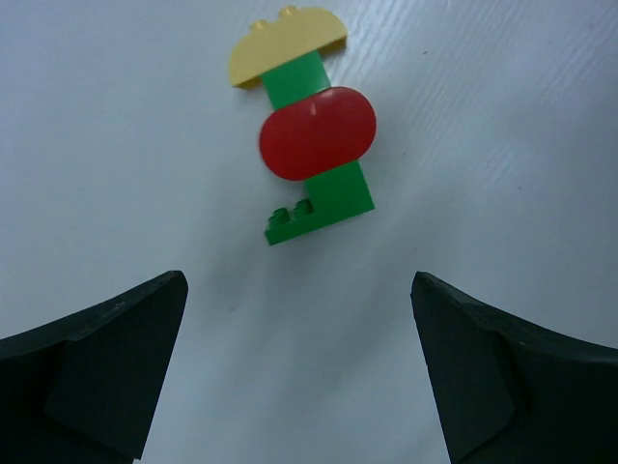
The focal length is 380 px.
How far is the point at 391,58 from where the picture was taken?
0.694 feet

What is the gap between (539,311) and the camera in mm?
254

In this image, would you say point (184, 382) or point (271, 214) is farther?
point (184, 382)

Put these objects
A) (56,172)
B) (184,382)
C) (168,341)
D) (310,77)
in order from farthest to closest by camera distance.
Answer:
1. (184,382)
2. (56,172)
3. (310,77)
4. (168,341)

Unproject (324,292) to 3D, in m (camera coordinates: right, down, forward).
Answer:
(0.009, 0.038, 0.259)

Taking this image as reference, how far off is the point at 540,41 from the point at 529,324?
18.7cm

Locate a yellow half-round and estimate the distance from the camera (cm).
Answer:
[287,43], 18.7 cm

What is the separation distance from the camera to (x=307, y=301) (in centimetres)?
26.2

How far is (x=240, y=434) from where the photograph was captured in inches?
11.93

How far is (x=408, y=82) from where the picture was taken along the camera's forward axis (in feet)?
0.705

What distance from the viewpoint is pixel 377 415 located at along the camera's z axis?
289 mm

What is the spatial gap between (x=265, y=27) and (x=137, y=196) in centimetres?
13.3

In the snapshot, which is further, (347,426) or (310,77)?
(347,426)

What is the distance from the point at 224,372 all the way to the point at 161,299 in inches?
6.99

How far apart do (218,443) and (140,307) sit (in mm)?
246

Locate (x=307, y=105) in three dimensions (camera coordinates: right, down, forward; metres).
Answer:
(-0.002, -0.067, 0.192)

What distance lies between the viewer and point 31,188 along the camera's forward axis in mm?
250

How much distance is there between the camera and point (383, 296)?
0.843ft
